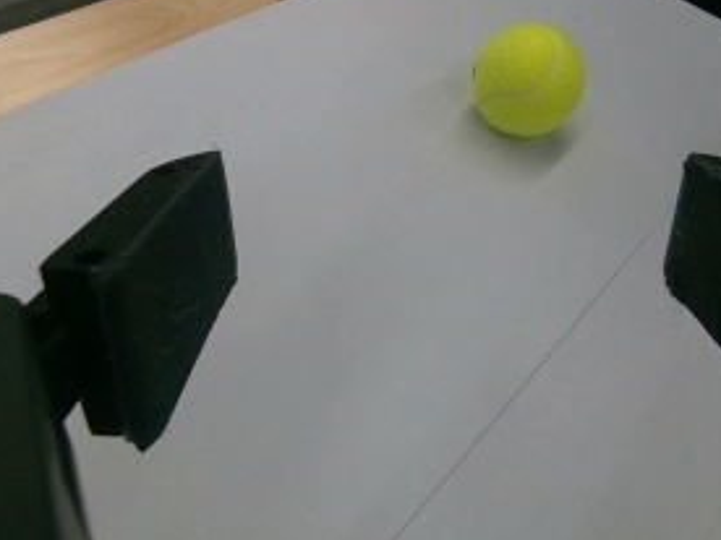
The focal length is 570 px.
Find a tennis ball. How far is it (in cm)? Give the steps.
Pixel: (528, 71)
Edges: (528, 22), (528, 136)
Span in the image = 136 − 22 = 114 px
Real span ≈ 6.4 cm
Depth = focal length × real span ÷ span in the image = 570 × 6.4 ÷ 114 = 32.0 cm
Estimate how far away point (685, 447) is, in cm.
24.8
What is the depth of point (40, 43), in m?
0.38
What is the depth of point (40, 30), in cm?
38.9
